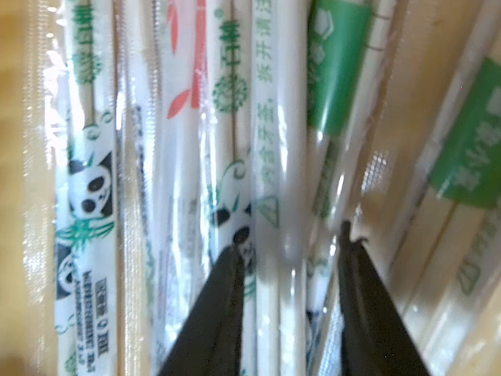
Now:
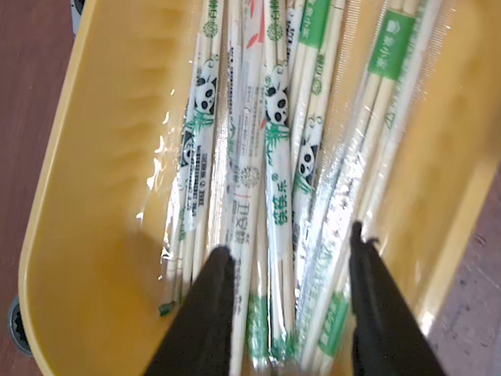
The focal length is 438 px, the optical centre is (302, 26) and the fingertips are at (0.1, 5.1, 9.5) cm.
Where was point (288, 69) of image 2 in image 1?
[256, 169]
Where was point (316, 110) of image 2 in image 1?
[319, 246]
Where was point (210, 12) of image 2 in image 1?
[78, 33]
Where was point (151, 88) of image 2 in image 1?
out of view
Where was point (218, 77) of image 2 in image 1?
[115, 151]
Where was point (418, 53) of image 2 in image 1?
out of view
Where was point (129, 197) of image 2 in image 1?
out of view
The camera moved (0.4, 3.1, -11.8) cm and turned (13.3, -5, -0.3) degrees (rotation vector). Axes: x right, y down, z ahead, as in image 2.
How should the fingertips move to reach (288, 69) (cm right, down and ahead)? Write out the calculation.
Same point in image 1: (256, 169)
Lens distortion: small
Corrected for the turn = (256, 169) rotated by (-13.3, 5, 0.3) degrees = (290, 292)
Shift in y = 292 - 69 = 223 px
Pixels from centre = 292 - 26 = 266 px
Depth = (focal length * move down - pixels from centre * move ahead) / shift = (438 * 3.1 - 266 * (-11.8)) / 223 = (1357.8 - (-3138.8)) / 223 = 4496.6 / 223 = 20.2 cm
Right of the camera = (x - centre x) * depth / focal length = (288 - 302) * 20.2 / 438 = -0.6 cm
Down from the camera = (y - centre y) * depth / focal length = (69 - 26) * 20.2 / 438 = 2.0 cm
Offset = (right, down, depth) - fingertips = (-0.6, 2.0, 20.2) - (0.1, 5.1, 9.5) = (-0.7, -3.1, 10.7) cm
Is that point where the fingertips would close? no
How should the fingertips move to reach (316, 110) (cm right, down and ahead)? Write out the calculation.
Same point in image 1: (319, 246)
Lens distortion: small
Corrected for the turn = (319, 246) rotated by (-13.3, 5, 0.3) degrees = (362, 396)
Shift in y = 396 - 110 = 286 px
Pixels from centre = 396 - 26 = 370 px
Depth = (focal length * move down - pixels from centre * move ahead) / shift = (438 * 3.1 - 370 * (-11.8)) / 286 = (1357.8 - (-4366)) / 286 = 5723.8 / 286 = 20.0 cm
Right of the camera ~ 0.7 cm
Down from the camera ~ 3.6 cm
Offset = (right, down, depth) - fingertips = (0.7, 3.6, 20.0) - (0.1, 5.1, 9.5) = (0.6, -1.5, 10.5) cm
Is that point where the fingertips would close? no
